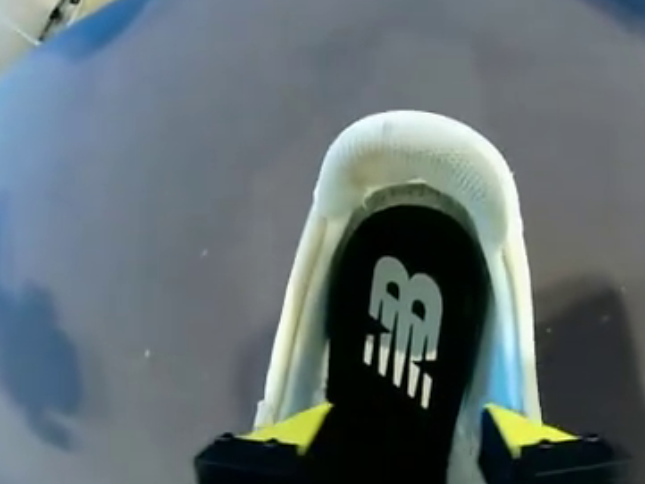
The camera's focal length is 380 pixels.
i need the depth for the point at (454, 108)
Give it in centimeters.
19.1cm
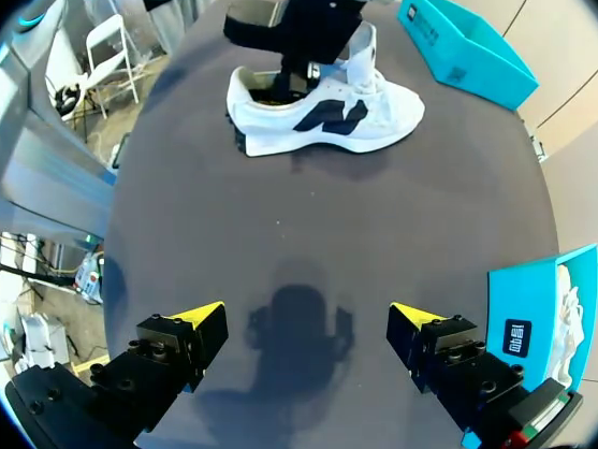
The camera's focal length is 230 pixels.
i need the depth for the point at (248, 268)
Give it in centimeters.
27.7cm
